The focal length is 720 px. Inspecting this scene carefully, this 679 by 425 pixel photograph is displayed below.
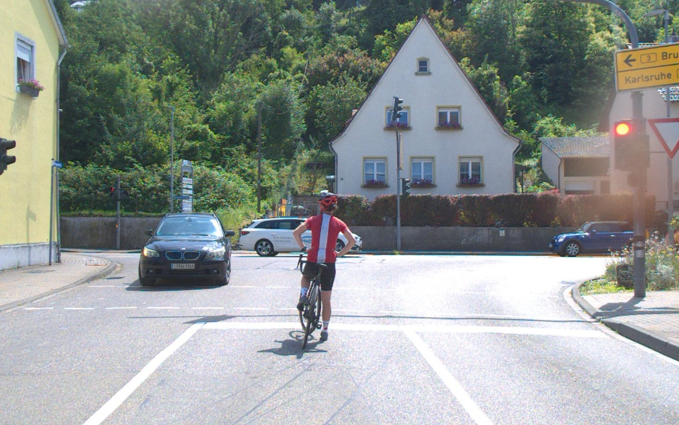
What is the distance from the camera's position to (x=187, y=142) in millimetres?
48313

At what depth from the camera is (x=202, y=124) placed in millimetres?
56054

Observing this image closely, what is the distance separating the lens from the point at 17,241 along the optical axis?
18292 millimetres

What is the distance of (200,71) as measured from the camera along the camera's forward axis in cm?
6918

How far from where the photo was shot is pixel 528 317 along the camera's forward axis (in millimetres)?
10623

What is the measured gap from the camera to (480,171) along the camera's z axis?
128 ft

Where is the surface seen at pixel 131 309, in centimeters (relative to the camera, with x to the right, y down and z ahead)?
(-328, 146, 1128)

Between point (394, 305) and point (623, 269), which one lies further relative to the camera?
point (623, 269)

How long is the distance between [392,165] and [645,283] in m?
24.8

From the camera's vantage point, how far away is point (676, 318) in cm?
996

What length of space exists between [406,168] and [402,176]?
0.46 metres

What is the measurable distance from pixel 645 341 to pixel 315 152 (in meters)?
56.5

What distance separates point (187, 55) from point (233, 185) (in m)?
32.4

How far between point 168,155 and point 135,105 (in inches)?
142

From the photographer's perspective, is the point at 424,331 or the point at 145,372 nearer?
the point at 145,372

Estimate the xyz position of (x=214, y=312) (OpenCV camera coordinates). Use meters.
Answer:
(-1.90, 1.44, 10.92)

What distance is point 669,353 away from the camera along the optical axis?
27.0 ft

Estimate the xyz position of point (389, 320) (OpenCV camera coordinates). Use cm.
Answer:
(71, 146, 1024)

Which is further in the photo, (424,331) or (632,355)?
(424,331)

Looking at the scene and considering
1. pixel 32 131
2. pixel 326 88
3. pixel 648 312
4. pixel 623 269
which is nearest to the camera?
pixel 648 312

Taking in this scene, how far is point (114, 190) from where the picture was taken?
34475 mm

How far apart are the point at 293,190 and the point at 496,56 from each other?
3360cm

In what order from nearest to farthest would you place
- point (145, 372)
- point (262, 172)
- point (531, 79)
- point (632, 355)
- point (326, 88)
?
point (145, 372) → point (632, 355) → point (262, 172) → point (326, 88) → point (531, 79)
